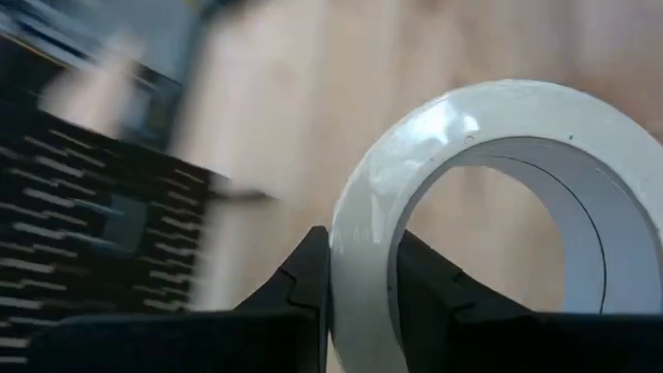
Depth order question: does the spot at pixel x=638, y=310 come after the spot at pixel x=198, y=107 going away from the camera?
no
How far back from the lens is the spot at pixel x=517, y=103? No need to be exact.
That's 4 inches.
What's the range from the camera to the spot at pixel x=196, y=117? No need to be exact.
The depth is 17 inches.
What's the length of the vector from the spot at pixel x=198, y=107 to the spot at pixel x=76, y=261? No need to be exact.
approx 10 inches
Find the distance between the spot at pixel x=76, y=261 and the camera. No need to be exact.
I'd say 9 inches.
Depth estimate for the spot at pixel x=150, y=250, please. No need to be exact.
Estimated at 11 inches.
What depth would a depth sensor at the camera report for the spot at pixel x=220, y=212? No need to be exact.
Looks like 14 inches.
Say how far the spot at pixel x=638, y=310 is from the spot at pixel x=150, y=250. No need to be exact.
Approximately 12 inches.
